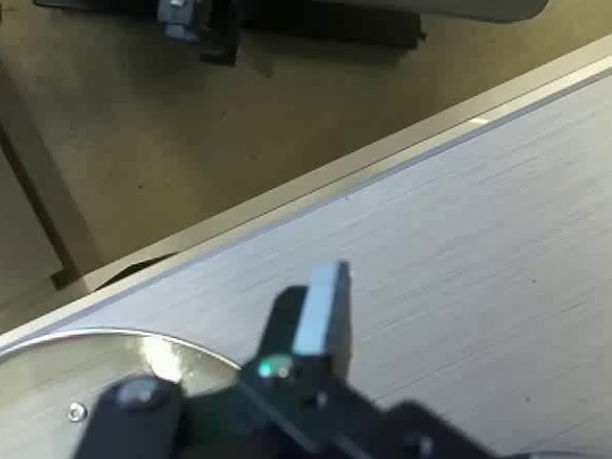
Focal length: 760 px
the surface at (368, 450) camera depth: 0.1 m
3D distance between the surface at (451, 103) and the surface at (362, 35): 0.2 m
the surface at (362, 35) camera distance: 1.2 m
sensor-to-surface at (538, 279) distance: 0.4 m
